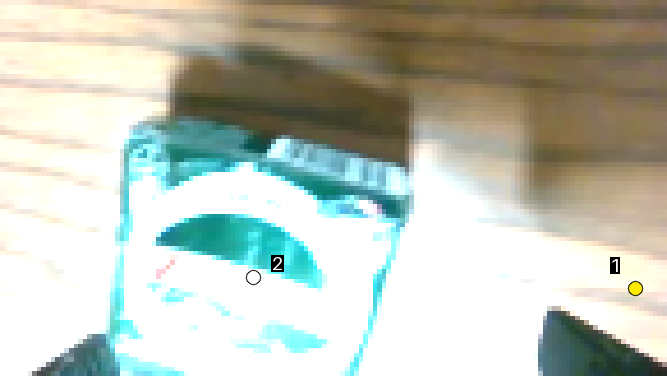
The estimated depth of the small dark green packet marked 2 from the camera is 9 cm.
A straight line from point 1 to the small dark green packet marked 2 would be 10 cm long.
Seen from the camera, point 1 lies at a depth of 12 cm.
